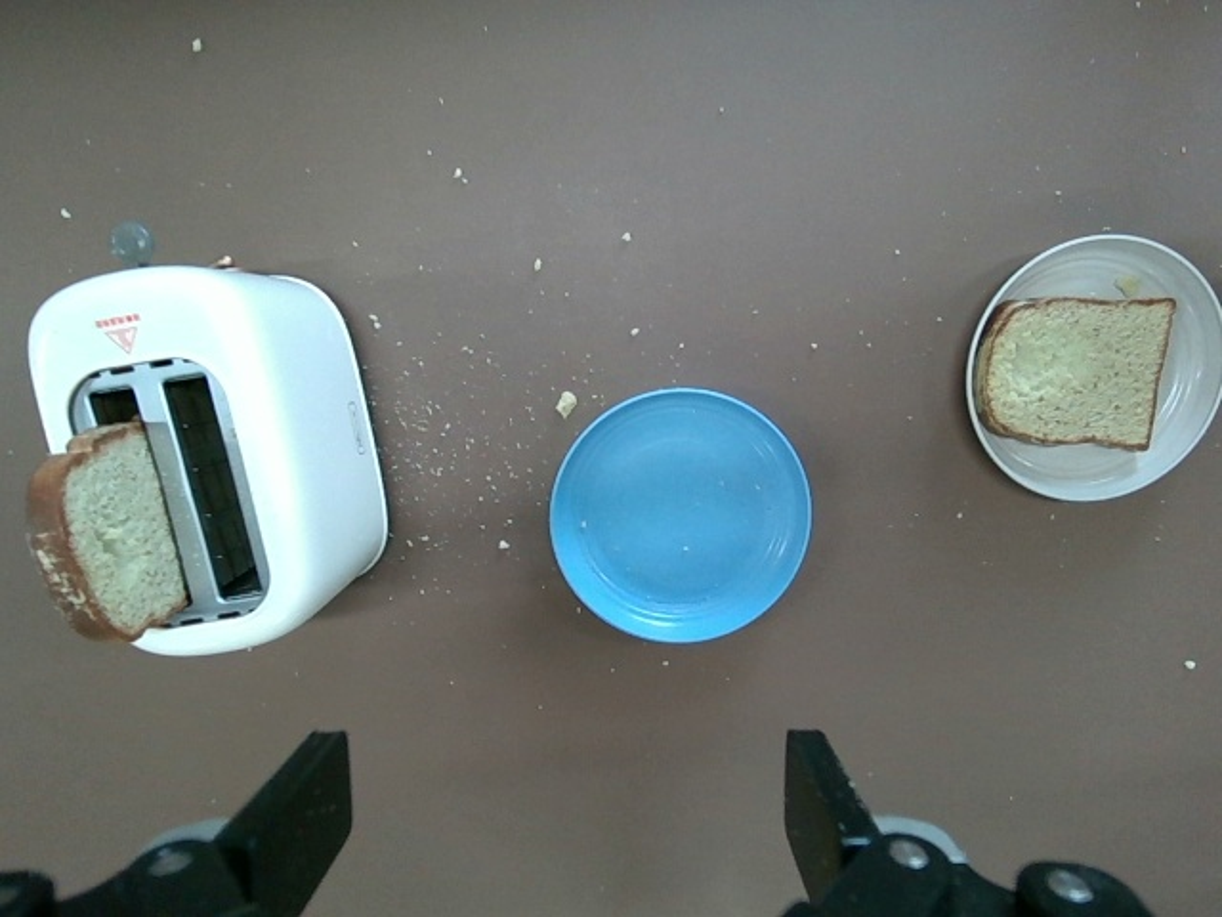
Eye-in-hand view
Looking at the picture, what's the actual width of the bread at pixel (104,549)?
Somewhere near 73 mm.
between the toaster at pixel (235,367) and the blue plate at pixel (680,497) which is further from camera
The blue plate is farther.
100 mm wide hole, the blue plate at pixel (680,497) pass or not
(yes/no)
No.
